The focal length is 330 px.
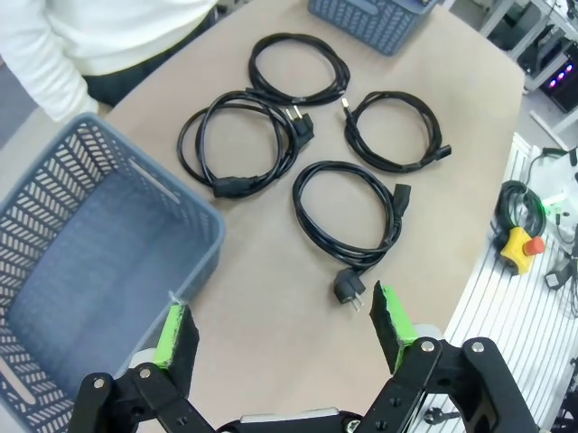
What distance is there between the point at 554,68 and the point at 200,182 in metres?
2.328

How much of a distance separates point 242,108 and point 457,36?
57.8cm

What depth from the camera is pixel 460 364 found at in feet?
0.292

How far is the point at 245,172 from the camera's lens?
44.1 centimetres

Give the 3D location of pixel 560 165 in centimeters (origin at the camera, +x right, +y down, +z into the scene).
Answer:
(69.3, -14.4, 62.7)

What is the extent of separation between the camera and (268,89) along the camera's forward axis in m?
0.476

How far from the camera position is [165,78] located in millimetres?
471

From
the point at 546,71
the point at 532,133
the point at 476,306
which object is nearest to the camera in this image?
the point at 476,306

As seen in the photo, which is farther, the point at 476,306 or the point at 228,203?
the point at 476,306

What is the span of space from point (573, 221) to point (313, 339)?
78.8cm

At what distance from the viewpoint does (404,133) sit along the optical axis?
506 millimetres

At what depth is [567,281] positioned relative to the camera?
64.7cm

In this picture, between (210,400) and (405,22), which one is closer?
(210,400)

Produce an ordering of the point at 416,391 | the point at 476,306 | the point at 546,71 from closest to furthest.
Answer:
the point at 416,391, the point at 476,306, the point at 546,71

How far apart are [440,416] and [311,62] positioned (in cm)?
67.4

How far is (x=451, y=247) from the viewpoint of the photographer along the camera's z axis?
457 mm

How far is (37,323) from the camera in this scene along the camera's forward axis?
12.98 inches

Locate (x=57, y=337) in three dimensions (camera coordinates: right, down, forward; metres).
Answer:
(-0.303, 0.151, 0.331)

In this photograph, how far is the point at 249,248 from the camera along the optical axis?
0.411 metres

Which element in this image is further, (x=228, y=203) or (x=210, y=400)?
(x=228, y=203)

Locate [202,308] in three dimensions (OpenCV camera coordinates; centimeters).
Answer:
(-10.6, 10.6, 38.0)

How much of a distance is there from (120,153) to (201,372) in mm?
272

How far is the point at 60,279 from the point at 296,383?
336mm
